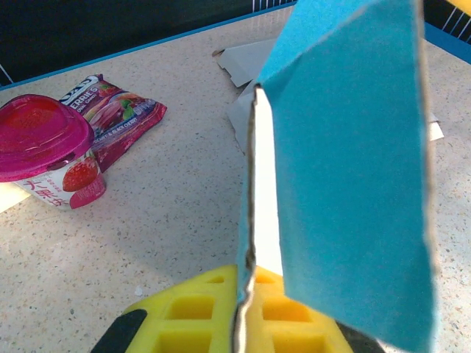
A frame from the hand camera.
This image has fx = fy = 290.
Q1. If the gripper moves 300 millimetres in the direction it points, is it still short of the yogurt cup, or not? Yes or no?
A1. No

Q2. The yogurt cup left of the gripper? Yes or no?
A2. Yes

